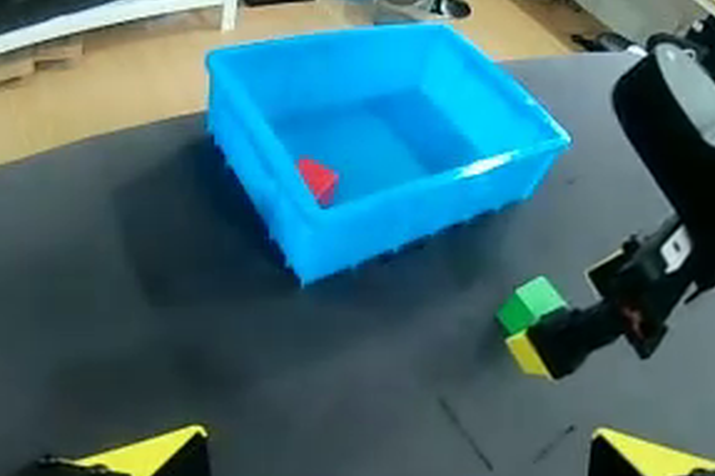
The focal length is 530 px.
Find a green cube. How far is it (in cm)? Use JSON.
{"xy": [536, 297], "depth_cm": 33.0}
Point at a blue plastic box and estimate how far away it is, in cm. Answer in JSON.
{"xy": [432, 135], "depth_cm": 44.6}
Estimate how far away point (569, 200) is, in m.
0.453
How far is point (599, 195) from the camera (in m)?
0.472
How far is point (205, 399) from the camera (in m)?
0.259
